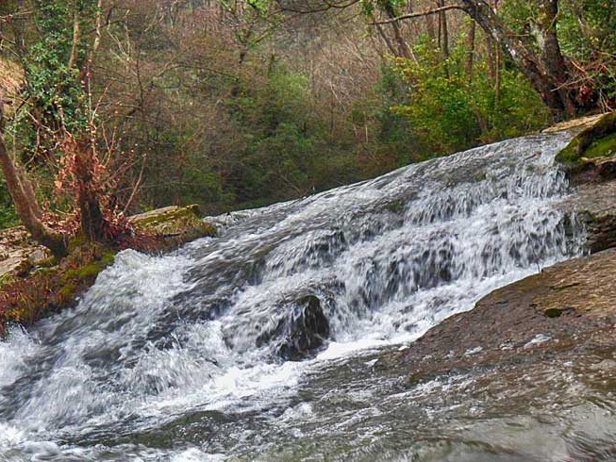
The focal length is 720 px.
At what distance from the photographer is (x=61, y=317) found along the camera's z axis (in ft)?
29.3

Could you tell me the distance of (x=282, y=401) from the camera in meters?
5.14

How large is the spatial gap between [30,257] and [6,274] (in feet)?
3.24

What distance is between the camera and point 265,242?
10.2 m

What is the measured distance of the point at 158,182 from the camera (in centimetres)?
1990

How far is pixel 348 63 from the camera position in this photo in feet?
88.6

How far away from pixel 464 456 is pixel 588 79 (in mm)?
10829

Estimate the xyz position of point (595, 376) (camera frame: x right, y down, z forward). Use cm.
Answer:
(138, 70, 349)

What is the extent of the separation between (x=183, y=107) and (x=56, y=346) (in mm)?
13260

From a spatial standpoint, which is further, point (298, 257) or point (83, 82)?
point (83, 82)

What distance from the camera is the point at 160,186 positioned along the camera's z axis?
65.4ft

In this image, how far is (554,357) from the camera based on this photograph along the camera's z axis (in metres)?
4.09

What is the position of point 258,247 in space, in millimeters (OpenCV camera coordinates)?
(-696, 229, 10044)

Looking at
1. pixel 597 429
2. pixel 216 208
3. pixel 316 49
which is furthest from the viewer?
pixel 316 49

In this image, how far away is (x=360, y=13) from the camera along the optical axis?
17338 mm

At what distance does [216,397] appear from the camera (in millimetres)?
5781

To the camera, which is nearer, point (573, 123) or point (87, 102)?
point (573, 123)

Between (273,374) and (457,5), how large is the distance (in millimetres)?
11210

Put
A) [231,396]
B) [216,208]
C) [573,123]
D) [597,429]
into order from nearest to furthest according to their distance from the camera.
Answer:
[597,429] < [231,396] < [573,123] < [216,208]

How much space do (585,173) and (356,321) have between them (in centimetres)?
340

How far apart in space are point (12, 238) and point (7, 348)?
426 centimetres

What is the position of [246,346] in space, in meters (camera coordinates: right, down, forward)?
(-0.59, 1.12, 6.99)

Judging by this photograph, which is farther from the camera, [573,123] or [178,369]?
[573,123]
